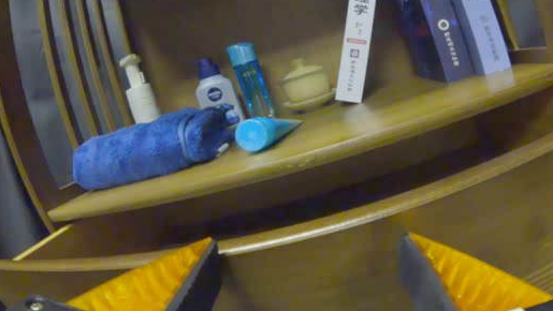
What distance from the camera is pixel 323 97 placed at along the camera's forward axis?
0.48 metres

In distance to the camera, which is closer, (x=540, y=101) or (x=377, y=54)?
(x=540, y=101)

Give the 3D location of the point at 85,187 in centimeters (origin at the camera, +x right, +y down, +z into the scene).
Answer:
(-21.7, 4.8, 35.9)

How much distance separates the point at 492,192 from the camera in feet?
0.48

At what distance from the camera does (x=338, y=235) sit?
0.15 meters

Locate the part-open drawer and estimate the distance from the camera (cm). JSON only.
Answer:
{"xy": [478, 216], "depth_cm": 14.9}

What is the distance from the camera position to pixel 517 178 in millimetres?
144

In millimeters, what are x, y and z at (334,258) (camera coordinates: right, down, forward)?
(25, 56, 156)

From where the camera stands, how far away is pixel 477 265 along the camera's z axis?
10.7cm

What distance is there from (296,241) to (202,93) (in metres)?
0.42

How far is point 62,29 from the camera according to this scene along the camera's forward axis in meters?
0.41

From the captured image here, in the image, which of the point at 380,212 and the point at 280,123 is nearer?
the point at 380,212

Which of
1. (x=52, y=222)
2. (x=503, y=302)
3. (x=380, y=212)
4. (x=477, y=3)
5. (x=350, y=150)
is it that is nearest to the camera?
(x=503, y=302)

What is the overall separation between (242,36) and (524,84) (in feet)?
1.53

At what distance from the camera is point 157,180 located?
0.34 m

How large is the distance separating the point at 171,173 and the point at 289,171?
14.2 cm

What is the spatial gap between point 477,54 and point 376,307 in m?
0.30

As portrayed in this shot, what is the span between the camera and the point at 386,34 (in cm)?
51.9
